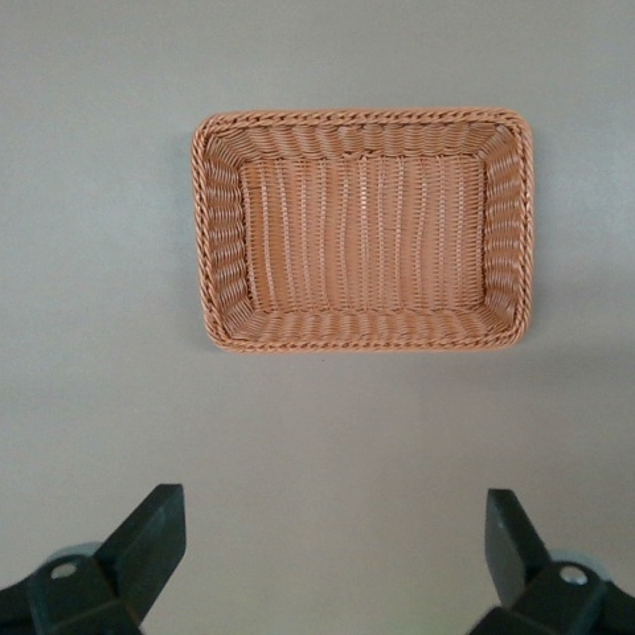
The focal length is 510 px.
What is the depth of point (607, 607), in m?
0.099
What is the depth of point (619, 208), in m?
0.586
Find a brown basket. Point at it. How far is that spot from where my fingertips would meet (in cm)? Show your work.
Where the fingertips would meet: pixel (337, 516), depth: about 16.4 cm
Brown basket: pixel (357, 230), depth: about 58.6 cm
Ahead = object depth - fingertip depth = 58.6 - 16.4 = 42.2 cm
Right of the fingertips: about -0.3 cm
Down from the fingertips: about -16.8 cm
Straight-line distance = sqrt(ahead^2 + right^2 + down^2) = sqrt(42.2^2 + (-0.3)^2 + (-16.8)^2) = 45.4 cm
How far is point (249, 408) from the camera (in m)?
0.627
